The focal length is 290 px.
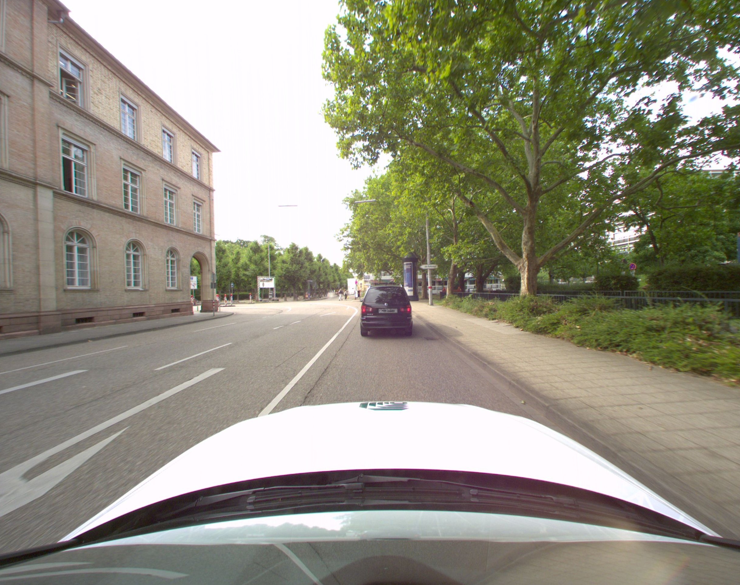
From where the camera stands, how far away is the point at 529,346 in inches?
263

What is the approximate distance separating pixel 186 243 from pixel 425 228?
61.7 feet

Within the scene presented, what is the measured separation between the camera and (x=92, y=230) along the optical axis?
14596 millimetres

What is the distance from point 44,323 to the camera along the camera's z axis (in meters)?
12.0

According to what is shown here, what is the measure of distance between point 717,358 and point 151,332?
17.8 metres

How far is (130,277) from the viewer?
17.0 metres

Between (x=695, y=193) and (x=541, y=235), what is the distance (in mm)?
7018

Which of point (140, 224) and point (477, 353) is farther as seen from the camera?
point (140, 224)

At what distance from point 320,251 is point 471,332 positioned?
212 ft

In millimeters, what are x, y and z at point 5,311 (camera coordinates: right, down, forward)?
(-12948, 675, 10927)

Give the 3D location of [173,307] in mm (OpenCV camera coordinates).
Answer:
(-12922, 953, 19929)

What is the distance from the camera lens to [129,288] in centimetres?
1690

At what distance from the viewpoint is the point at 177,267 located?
20635 mm

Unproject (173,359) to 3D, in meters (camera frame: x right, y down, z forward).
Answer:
(-4.47, 1.51, 6.89)

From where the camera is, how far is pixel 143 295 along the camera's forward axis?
1746cm

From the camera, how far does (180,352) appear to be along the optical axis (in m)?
7.63

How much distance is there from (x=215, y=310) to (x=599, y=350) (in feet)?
84.2

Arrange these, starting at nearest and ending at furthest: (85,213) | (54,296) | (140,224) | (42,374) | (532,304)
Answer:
(42,374) < (532,304) < (54,296) < (85,213) < (140,224)

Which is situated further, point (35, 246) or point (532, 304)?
point (35, 246)

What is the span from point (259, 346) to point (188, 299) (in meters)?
16.6

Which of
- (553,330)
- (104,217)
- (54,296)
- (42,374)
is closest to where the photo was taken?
(42,374)

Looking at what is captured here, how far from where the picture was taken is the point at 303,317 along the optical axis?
56.1 feet

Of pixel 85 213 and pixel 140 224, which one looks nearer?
pixel 85 213
